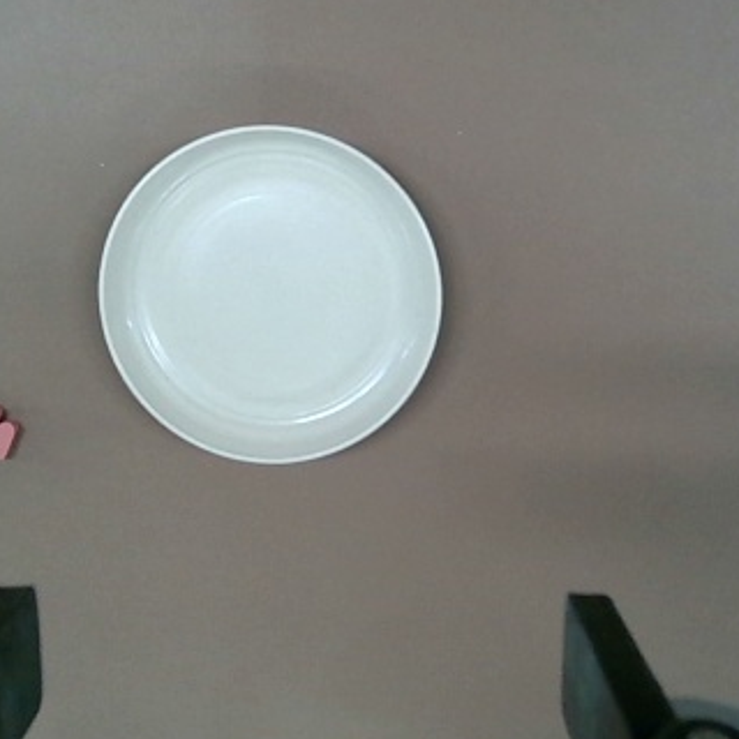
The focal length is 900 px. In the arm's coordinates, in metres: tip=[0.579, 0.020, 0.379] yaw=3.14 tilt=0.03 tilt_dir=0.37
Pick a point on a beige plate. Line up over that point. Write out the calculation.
Beige plate: pixel (273, 294)
Going straight down, the gripper lands at: (362, 308)
Gap right in the picture ≈ -0.053 m
Gap up in the picture ≈ 0.009 m
Picture right, in the arm's axes = (cos(yaw), sin(yaw)) = (cos(3.14), sin(3.14)) = (-1.000, 0.002)
Picture up, in the arm's axes = (-sin(yaw), cos(yaw)) = (-0.002, -1.000)
Move = gap right × picture right + gap up × picture up = -0.053 × (-1.000, 0.002) + 0.009 × (-0.002, -1.000) = (0.053, -0.009) m
Target = tip + move = (0.579, 0.020) + (0.053, -0.009) = (0.632, 0.011) m
Length of the move = √(0.053² + (-0.009)²) = 0.054 m
Already lined up (within 0.02 m)? 0.054 ≥ 0.02, so no
